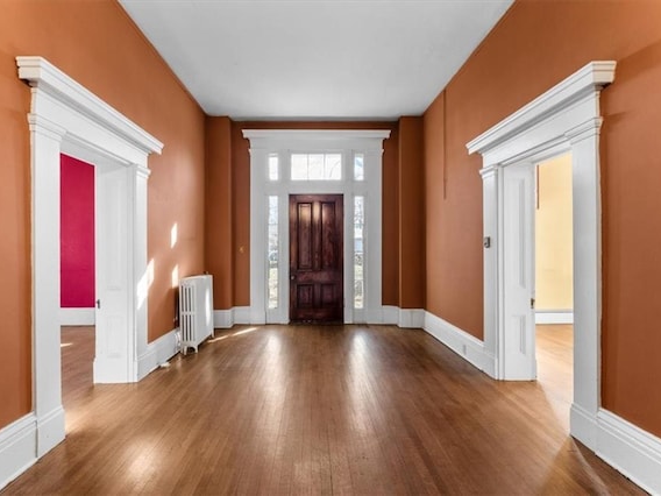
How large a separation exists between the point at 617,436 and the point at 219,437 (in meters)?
2.63

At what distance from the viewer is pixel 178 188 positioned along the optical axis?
19.1ft

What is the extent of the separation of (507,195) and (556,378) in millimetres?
2005

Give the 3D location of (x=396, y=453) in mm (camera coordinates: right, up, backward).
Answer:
(439, -1370, -2810)

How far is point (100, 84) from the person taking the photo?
12.0ft

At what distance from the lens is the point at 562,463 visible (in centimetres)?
267

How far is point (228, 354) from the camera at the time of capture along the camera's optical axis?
5.48m

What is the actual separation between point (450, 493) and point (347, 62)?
4.59 metres

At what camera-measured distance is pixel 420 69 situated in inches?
212

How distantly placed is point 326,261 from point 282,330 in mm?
1483

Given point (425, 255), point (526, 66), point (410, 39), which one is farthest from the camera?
point (425, 255)

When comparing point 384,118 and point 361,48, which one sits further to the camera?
point 384,118

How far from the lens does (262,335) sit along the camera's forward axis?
6621mm

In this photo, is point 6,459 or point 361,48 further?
point 361,48

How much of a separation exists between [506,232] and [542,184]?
4155mm

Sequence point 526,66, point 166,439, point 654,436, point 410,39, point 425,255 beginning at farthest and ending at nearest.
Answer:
point 425,255 → point 410,39 → point 526,66 → point 166,439 → point 654,436

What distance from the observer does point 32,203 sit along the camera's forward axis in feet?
9.03

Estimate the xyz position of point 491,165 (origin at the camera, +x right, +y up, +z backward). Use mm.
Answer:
(1710, 869, -4468)

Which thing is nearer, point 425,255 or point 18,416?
point 18,416

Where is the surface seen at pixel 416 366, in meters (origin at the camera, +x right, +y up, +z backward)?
(1.00, -1.38, -4.93)

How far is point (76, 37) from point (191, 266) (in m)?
3.67

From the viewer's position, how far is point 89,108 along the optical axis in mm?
3262

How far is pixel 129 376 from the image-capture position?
4325mm
